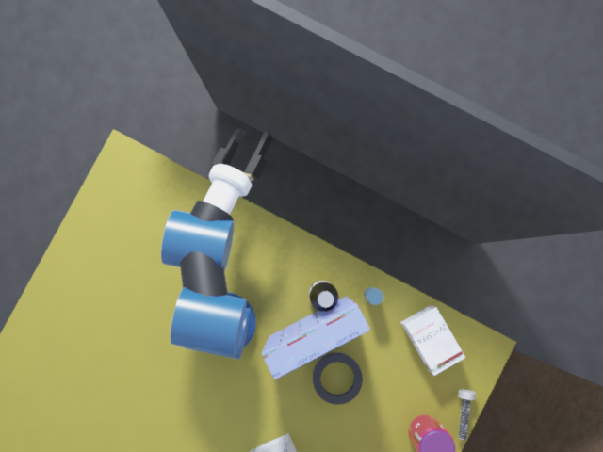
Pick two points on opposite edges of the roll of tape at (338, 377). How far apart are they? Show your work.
Physical size ~ 10.9 cm
Opposite edges: (315, 389), (359, 367)
Size in the image = sqrt((359 - 315)**2 + (389 - 367)**2) = 49 px
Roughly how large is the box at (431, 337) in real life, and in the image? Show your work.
Physical size ~ 13.2 cm
Opposite edges: (417, 312), (448, 366)
Size in the image = sqrt((448 - 417)**2 + (366 - 312)**2) = 62 px
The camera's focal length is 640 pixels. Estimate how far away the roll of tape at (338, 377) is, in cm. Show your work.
Distance = focal length * physical size / size in the image = 640 * 10.9 / 49 = 142.4 cm
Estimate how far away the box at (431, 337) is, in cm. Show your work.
Distance = focal length * physical size / size in the image = 640 * 13.2 / 62 = 136.3 cm
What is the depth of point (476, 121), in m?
1.09
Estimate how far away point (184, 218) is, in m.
1.19
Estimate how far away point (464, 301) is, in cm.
230.2
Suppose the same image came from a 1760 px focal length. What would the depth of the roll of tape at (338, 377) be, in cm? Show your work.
Distance = focal length * physical size / size in the image = 1760 * 10.9 / 49 = 391.5 cm
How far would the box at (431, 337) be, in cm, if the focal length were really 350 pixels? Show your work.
Distance = focal length * physical size / size in the image = 350 * 13.2 / 62 = 74.5 cm
